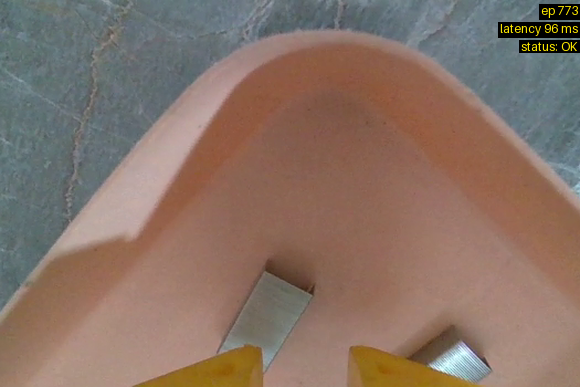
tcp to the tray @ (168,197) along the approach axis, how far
0.019 meters.
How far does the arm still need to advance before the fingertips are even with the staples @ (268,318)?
0.009 meters.
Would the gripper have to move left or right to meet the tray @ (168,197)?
Left.
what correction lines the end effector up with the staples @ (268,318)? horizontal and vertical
Left: 0.009 meters, up: 0.005 meters.
